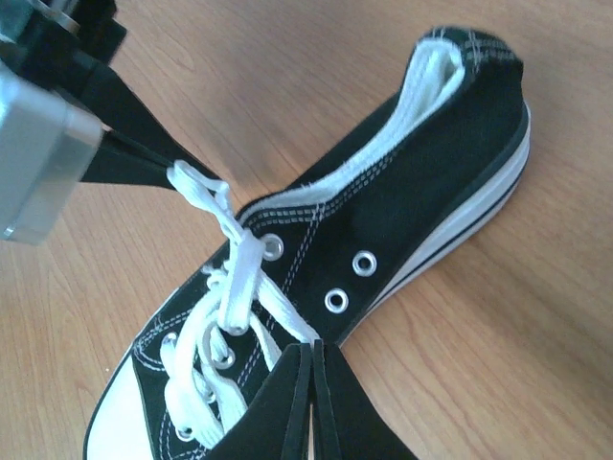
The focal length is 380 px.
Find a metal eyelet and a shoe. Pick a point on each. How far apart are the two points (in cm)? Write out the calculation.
Metal eyelet: at (337, 301), depth ≈ 14.0 cm
Shoe: at (313, 254), depth ≈ 14.4 cm
Offset across the image ≈ 1.9 cm
Depth offset = 14.4 - 14.0 = 0.4 cm
Total distance = √(offset across the image² + depth offset²) = √(1.9² + 0.4²) = 1.9 cm
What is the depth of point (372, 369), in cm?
16.1
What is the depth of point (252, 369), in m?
0.148
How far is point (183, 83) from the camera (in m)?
0.285
